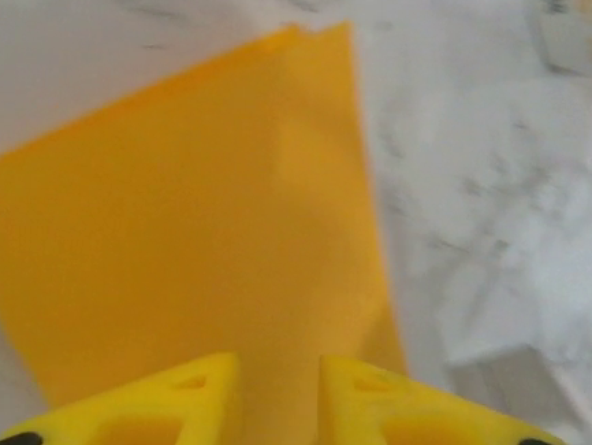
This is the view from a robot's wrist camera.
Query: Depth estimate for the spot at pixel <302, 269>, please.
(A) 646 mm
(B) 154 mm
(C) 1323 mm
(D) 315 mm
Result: B
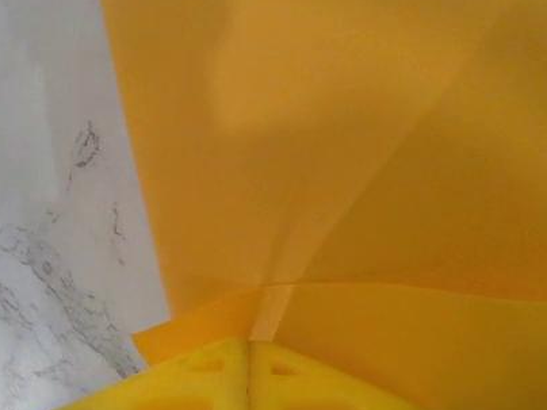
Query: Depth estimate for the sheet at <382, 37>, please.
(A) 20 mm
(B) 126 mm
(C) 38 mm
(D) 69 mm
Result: D
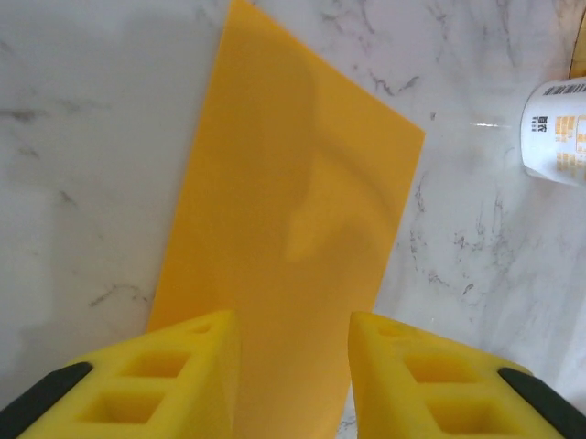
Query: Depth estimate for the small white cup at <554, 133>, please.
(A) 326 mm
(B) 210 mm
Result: B
